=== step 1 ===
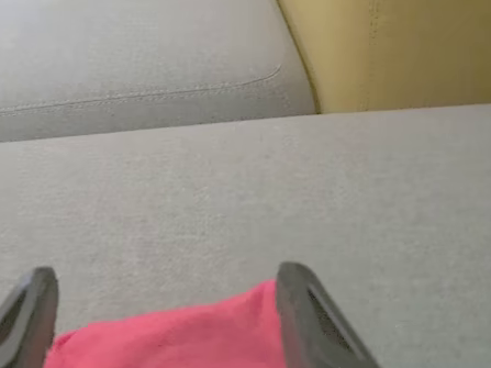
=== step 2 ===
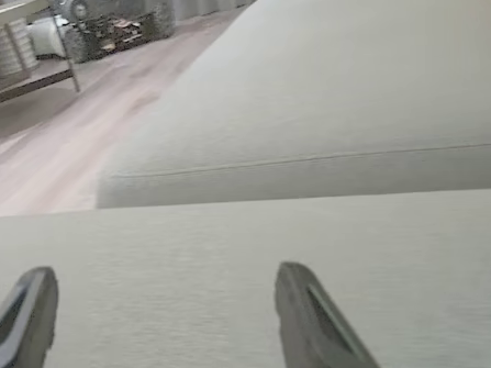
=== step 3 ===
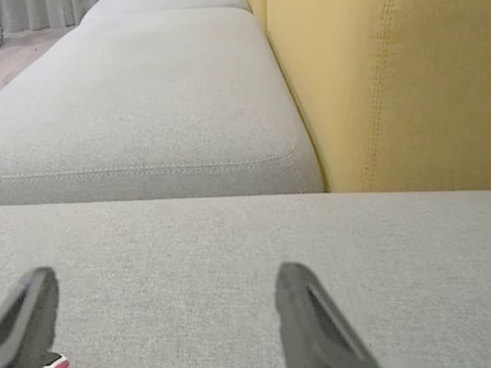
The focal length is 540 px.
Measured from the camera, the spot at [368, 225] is 45.5 centimeters away.
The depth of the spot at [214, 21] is 140.8 centimeters.
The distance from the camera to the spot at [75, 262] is 40.1 centimeters.
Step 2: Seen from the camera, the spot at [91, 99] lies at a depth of 247.6 centimeters.
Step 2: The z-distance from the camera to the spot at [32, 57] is 353.1 centimeters.
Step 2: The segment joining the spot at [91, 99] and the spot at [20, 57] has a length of 110.3 centimeters.
